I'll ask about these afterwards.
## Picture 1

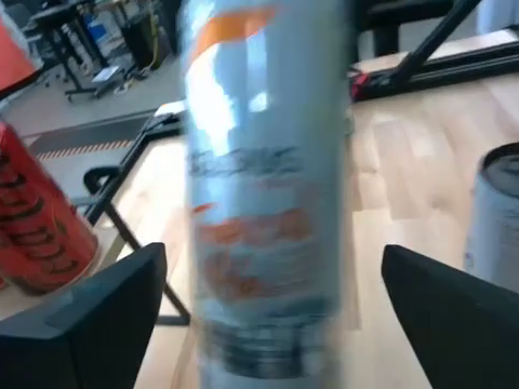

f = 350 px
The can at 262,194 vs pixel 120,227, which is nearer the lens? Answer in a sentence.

Out of the can at 262,194 and pixel 120,227, closest to the camera is the can at 262,194.

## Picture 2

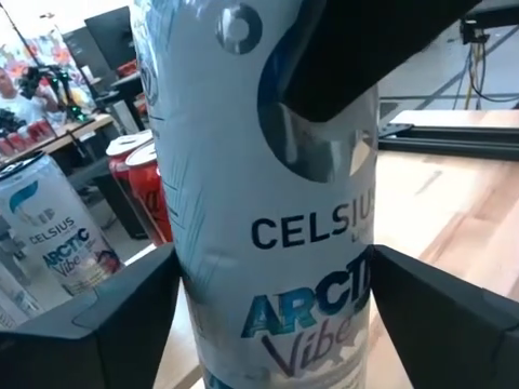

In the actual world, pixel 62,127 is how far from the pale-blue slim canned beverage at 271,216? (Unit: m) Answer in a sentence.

The Euclidean distance from pixel 62,127 to the pale-blue slim canned beverage at 271,216 measures 2.89 metres.

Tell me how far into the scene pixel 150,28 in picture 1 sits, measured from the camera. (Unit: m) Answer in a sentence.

From where the picture was taken, pixel 150,28 in picture 1 is about 4.04 metres away.

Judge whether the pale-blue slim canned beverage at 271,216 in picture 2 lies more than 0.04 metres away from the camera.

yep

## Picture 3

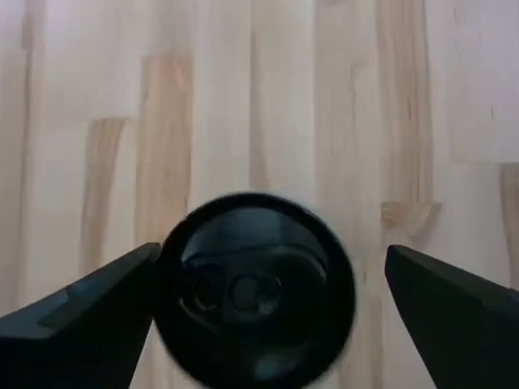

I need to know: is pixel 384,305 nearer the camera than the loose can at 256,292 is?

nope

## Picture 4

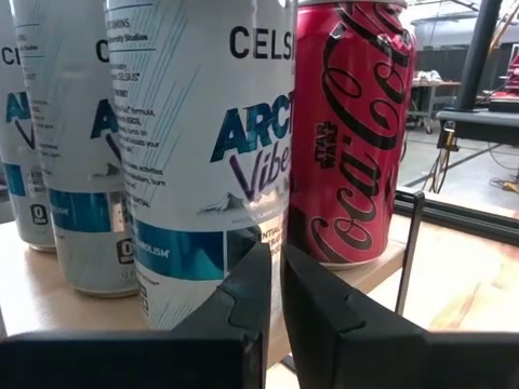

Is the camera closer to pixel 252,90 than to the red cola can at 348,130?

yep

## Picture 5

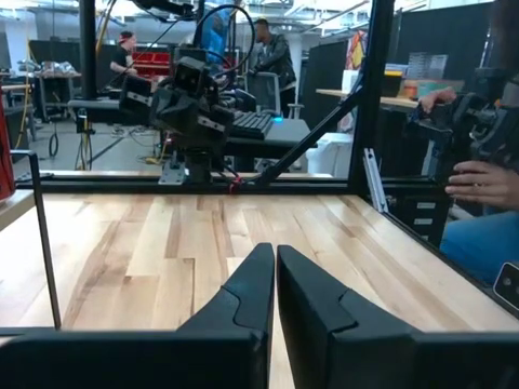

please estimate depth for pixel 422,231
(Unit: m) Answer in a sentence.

Relative to the camera, pixel 422,231 sits at a depth of 0.86 metres.

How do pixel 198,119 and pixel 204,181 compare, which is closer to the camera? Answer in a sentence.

Between pixel 204,181 and pixel 198,119, the nearer to the camera turns out to be pixel 198,119.

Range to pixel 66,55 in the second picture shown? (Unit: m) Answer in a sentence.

Pixel 66,55 in the second picture shown appears at a camera distance of 3.45 metres.

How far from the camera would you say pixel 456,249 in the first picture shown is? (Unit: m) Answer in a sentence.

From the lens, pixel 456,249 in the first picture shown is about 0.36 metres away.

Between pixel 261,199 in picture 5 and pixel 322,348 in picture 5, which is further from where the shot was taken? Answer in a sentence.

Seen from the camera, of pixel 322,348 in picture 5 and pixel 261,199 in picture 5 the further one is pixel 261,199 in picture 5.

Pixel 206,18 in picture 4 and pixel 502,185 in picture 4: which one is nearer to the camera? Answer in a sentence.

Checking pixel 206,18 in picture 4 against pixel 502,185 in picture 4, the one with less depth is pixel 206,18 in picture 4.

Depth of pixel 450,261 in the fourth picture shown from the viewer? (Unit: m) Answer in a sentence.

Pixel 450,261 in the fourth picture shown sits 0.50 metres from the camera.

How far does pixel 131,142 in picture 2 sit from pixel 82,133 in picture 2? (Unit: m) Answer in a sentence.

The real-world distance between pixel 82,133 in picture 2 and pixel 131,142 in picture 2 is approximately 2.43 metres.

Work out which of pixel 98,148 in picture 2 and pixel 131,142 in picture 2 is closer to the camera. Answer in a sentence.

Of pixel 98,148 in picture 2 and pixel 131,142 in picture 2, the one in front from the camera's view is pixel 131,142 in picture 2.

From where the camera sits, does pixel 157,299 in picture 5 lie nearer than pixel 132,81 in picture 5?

yep

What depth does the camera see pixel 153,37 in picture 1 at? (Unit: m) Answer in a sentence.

Pixel 153,37 in picture 1 lies at roughly 4.06 metres from the camera.

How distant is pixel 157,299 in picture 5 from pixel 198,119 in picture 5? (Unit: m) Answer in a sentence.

Between pixel 198,119 in picture 5 and pixel 157,299 in picture 5, the distance is 0.29 metres.

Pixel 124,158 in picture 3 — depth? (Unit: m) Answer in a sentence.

Judging by eye, pixel 124,158 in picture 3 is 0.27 metres from the camera.

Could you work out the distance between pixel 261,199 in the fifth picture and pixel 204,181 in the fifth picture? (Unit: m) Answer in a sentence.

As the crow flies, pixel 261,199 in the fifth picture to pixel 204,181 in the fifth picture is 0.13 metres.

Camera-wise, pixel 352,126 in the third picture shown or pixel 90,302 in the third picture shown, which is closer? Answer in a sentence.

Of pixel 352,126 in the third picture shown and pixel 90,302 in the third picture shown, the camera is closer to pixel 90,302 in the third picture shown.

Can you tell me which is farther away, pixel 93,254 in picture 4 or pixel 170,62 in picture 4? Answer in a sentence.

For pixel 93,254 in picture 4 versus pixel 170,62 in picture 4, the deeper object is pixel 93,254 in picture 4.

